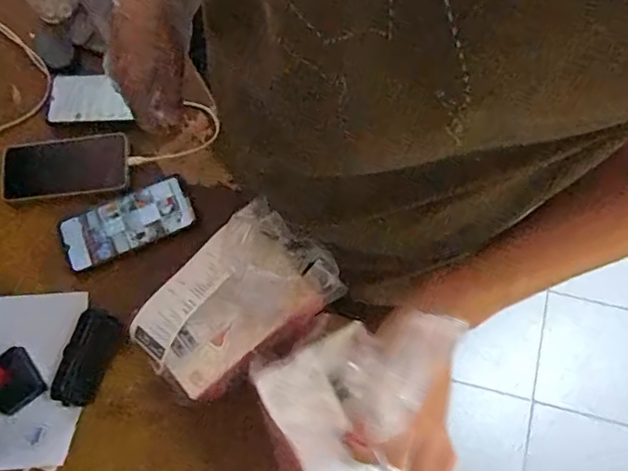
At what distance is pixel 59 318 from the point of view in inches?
24.77

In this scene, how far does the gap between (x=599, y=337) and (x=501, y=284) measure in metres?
1.272

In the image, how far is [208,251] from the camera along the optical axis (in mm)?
574

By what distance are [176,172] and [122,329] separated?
21.4 cm

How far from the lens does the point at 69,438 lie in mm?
574

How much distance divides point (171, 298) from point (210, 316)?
1.92 inches

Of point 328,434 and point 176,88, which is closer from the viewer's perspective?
point 328,434

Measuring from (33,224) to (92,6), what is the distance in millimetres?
347

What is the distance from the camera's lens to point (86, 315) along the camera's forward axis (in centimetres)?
63.0

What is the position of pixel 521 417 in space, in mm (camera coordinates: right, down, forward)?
(553, 490, 1411)

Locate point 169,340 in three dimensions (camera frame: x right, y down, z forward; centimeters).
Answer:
(-15.2, 11.0, 54.1)

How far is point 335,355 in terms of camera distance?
1.462ft

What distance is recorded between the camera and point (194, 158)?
698 mm

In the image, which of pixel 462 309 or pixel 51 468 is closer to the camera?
pixel 462 309

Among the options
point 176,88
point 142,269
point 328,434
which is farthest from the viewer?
point 142,269

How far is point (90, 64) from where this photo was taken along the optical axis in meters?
0.773

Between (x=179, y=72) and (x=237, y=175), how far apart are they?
171mm

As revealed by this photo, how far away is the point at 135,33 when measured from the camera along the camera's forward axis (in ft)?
1.633

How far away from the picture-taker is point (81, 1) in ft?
2.571

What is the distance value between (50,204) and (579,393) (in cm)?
138.1

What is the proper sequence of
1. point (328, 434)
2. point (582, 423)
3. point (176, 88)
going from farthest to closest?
point (582, 423), point (176, 88), point (328, 434)

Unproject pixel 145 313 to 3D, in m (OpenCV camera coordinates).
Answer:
(-0.181, 0.084, 0.554)

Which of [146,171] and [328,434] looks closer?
[328,434]
